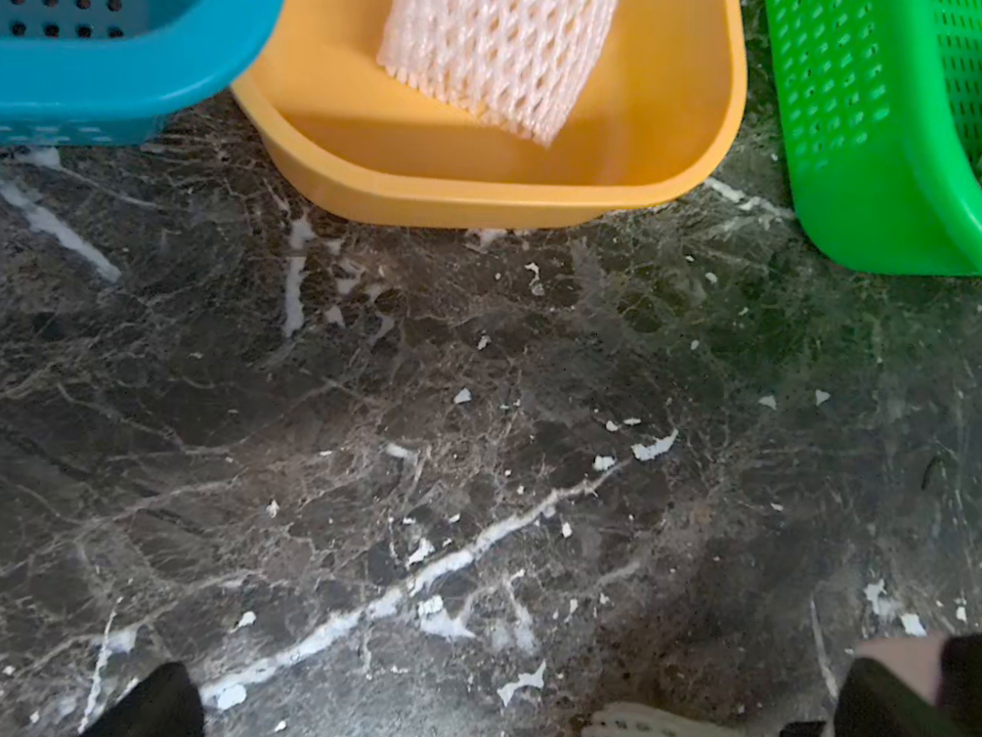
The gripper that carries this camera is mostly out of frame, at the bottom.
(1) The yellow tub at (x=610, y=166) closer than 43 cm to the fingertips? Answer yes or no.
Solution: yes
